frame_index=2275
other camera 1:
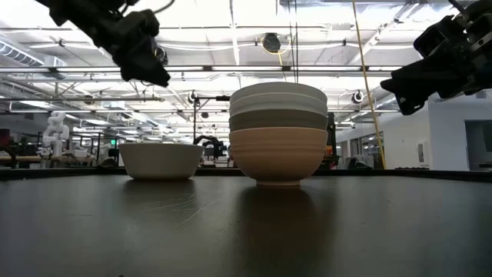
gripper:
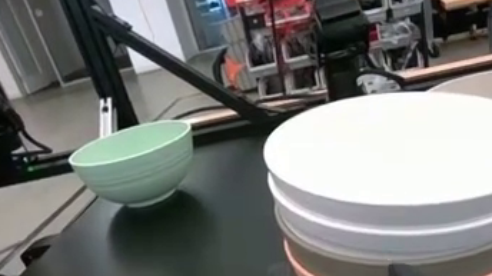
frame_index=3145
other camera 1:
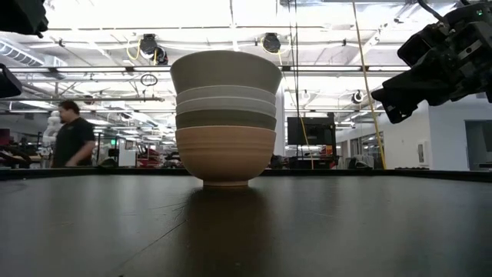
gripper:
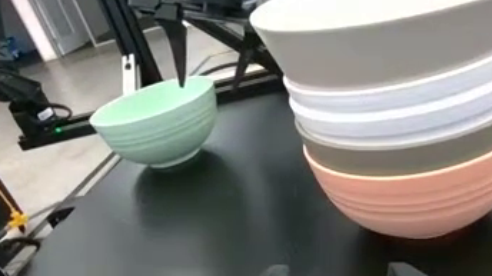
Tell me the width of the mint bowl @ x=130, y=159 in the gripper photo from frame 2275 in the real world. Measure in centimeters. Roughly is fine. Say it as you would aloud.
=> thirteen centimetres
